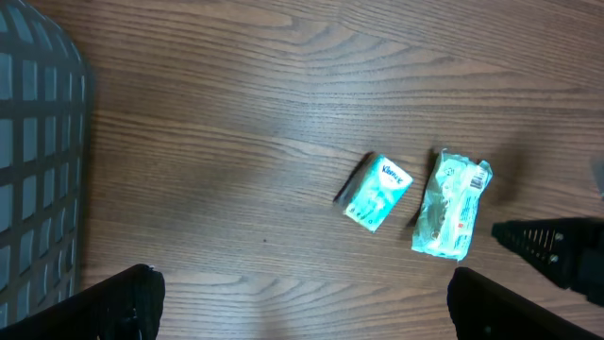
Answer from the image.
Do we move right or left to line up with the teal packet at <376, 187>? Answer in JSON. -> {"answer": "right"}
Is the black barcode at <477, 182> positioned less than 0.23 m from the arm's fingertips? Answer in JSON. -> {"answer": false}
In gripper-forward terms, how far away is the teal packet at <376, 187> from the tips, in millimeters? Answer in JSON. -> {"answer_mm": 213}
